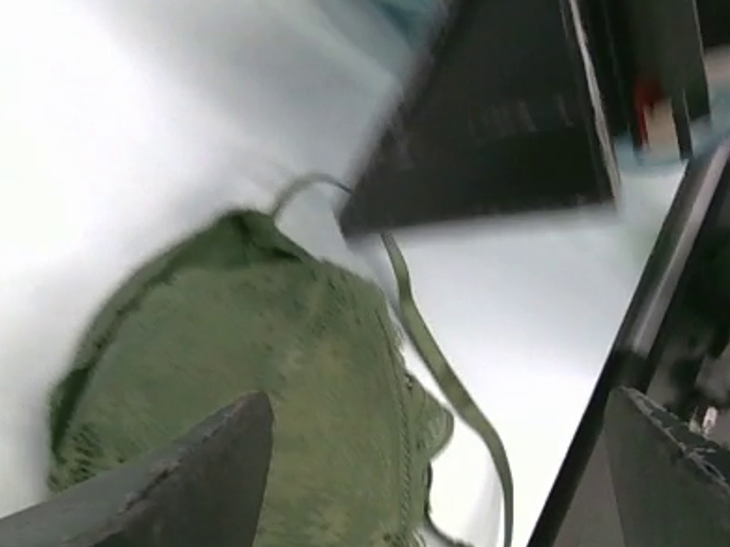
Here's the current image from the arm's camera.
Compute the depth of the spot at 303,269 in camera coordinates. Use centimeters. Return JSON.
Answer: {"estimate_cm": 27.2}
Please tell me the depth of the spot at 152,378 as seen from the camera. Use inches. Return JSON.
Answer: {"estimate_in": 9.9}
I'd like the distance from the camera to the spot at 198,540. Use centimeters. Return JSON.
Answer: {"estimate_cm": 10.9}
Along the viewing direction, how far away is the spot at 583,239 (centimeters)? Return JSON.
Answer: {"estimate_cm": 37.6}
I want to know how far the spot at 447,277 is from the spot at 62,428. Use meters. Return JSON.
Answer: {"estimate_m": 0.174}
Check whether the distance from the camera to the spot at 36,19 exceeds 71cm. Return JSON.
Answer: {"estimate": false}
